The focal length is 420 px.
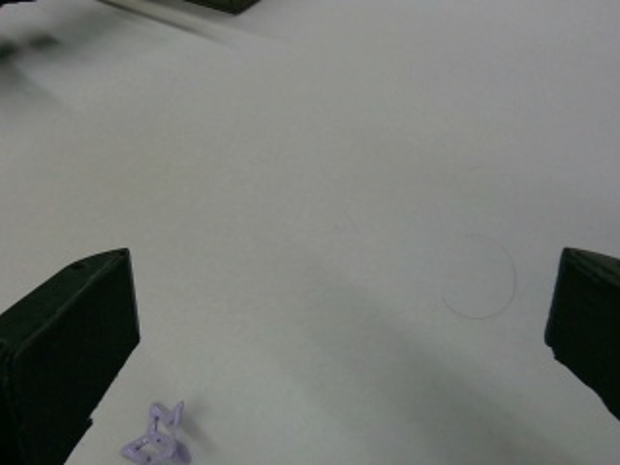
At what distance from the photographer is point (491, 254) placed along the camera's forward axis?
0.556 feet

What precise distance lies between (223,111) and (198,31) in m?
0.12

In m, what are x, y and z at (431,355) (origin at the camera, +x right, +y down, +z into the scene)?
(0.043, 0.043, 0.149)

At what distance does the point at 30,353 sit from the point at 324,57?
0.26 metres

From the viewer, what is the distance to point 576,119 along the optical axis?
20.6cm

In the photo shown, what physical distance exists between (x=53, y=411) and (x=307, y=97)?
0.22m

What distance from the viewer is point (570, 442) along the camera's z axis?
0.13 metres

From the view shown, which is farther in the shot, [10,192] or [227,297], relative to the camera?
[10,192]

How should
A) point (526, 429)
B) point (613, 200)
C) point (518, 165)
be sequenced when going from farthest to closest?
point (518, 165)
point (613, 200)
point (526, 429)

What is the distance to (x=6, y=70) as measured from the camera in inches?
14.36

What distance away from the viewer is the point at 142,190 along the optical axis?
0.23m

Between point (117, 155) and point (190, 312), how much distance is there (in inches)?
5.14

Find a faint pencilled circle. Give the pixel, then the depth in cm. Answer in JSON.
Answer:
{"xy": [477, 278], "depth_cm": 16.4}

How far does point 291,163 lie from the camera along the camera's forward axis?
22.2 cm

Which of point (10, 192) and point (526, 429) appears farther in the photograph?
point (10, 192)

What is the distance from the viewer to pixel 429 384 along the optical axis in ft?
0.47

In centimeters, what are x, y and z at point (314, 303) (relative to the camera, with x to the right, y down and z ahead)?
(0.2, 2.9, 17.0)

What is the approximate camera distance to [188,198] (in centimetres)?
22.0
